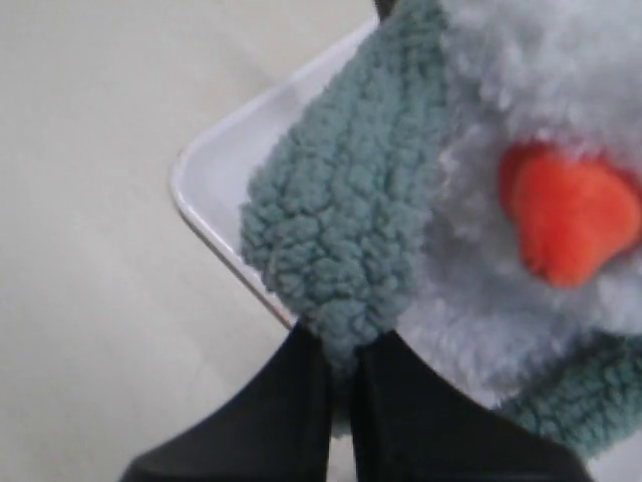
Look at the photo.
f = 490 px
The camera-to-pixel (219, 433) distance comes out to 6 centimeters.
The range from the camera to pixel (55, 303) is 23 centimeters.
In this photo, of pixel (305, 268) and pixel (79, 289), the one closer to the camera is pixel (305, 268).
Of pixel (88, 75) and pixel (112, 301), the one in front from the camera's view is pixel (112, 301).
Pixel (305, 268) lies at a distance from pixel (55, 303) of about 18 centimeters.
